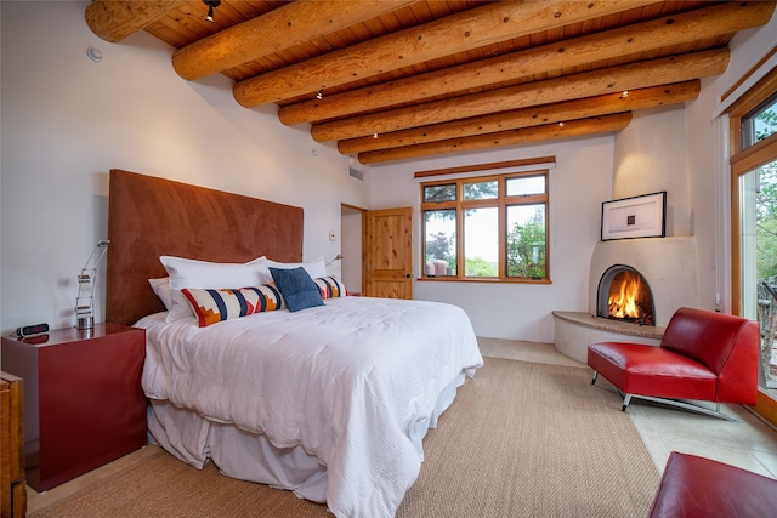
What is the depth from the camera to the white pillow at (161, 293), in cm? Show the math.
Edge pixels: (164, 277), (168, 311)
Real size across the line of sight ≈ 25.9 cm
Size in pixels = √((168 - 164)² + (311 - 277)²) = 34 px
Focal length ≈ 320 px
Distance from the camera = focal length · real size / size in pixels = 320 · 25.9 / 34 = 243.8 cm
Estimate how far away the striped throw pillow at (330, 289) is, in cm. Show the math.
Edge pixels: (314, 280), (347, 294)
Real size across the line of sight ≈ 36.3 cm
Size in pixels = √((347 - 314)² + (294 - 280)²) = 36 px
Distance from the camera = focal length · real size / size in pixels = 320 · 36.3 / 36 = 322.7 cm
